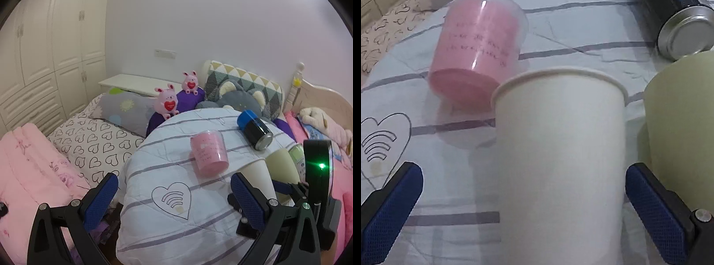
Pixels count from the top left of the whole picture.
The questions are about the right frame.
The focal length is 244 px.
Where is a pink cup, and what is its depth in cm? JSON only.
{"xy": [476, 53], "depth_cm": 14.7}
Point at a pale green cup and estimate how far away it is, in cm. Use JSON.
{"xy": [708, 138], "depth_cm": 8.1}
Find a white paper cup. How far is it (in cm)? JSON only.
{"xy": [560, 177], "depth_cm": 8.8}
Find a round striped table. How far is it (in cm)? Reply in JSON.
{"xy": [566, 16], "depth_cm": 23.4}
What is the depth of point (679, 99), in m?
0.10
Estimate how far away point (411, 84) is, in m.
0.20
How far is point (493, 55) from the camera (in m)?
0.15
